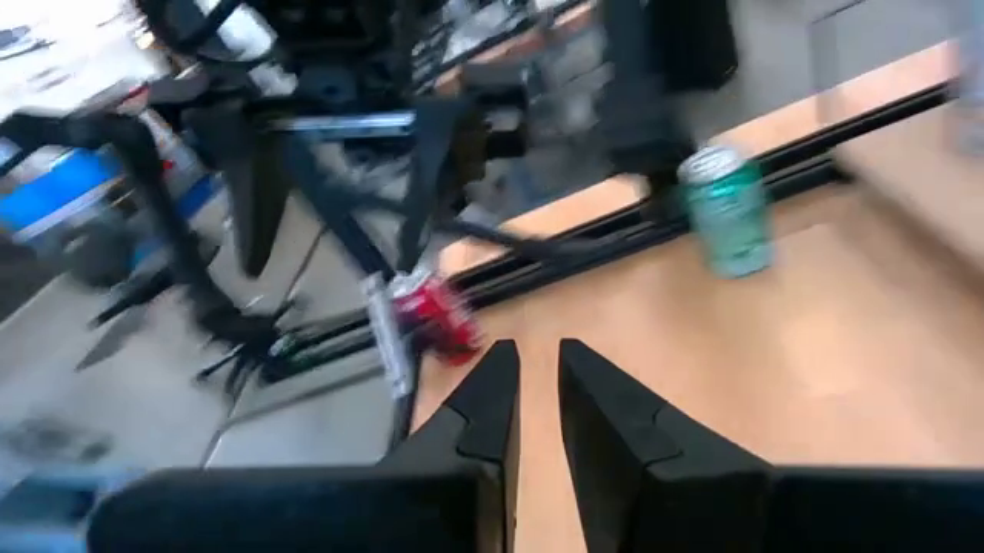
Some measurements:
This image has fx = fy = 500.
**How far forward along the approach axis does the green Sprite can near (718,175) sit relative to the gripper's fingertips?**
The green Sprite can near (718,175): 349 millimetres.

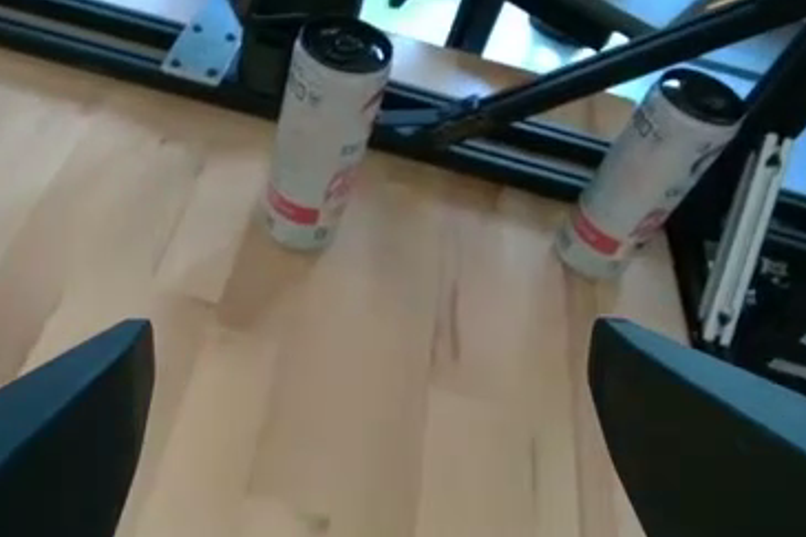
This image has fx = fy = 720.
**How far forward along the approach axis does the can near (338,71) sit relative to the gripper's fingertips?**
The can near (338,71): 302 millimetres.

